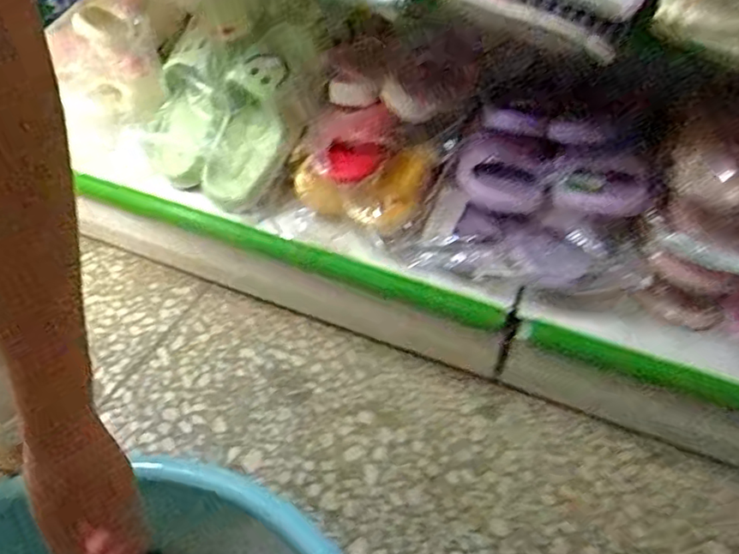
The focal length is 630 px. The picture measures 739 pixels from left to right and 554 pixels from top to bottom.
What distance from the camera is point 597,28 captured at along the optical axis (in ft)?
1.588

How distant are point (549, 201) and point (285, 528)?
45.2 cm

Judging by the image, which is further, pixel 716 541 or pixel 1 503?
pixel 716 541

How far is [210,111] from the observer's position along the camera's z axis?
2.640ft

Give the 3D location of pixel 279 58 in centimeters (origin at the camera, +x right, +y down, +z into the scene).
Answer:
(-11.2, -27.4, 78.9)

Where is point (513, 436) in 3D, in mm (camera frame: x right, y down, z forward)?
(185, 205, 812)

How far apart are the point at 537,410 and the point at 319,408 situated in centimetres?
28.5

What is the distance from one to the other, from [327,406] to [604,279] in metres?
0.376

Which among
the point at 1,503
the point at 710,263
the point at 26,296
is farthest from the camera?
the point at 710,263

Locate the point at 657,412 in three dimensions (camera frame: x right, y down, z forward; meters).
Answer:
(0.342, 0.160, 0.747)

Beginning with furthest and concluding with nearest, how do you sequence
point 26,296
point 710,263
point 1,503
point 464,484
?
point 464,484 > point 710,263 > point 1,503 > point 26,296

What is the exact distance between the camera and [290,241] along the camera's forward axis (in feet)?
2.604

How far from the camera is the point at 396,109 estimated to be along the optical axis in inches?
29.06

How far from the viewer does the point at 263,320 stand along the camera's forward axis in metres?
0.896

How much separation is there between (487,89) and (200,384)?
512mm

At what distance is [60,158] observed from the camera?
297 millimetres

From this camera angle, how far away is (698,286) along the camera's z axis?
689 millimetres

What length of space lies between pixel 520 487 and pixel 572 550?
8.4 cm

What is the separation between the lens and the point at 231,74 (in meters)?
0.775

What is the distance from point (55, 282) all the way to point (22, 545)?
39.6cm

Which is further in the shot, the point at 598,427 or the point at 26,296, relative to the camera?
the point at 598,427

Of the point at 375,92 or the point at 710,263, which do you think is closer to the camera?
the point at 710,263

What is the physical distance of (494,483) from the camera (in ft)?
2.427
